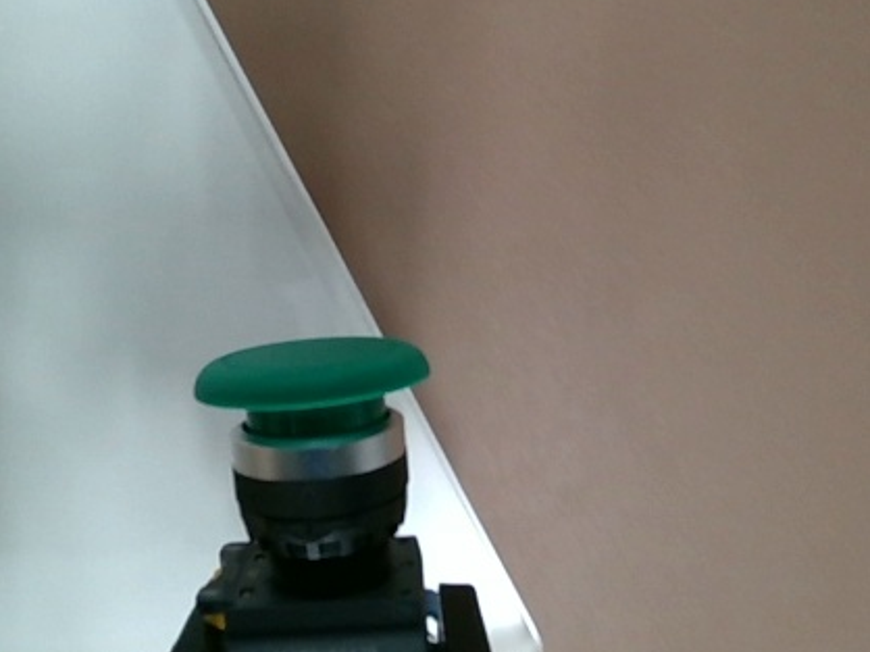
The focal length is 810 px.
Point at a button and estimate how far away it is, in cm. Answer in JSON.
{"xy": [313, 378], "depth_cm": 13.0}
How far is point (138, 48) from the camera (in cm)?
21.7
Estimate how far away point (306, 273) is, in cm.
22.7
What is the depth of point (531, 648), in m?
0.252
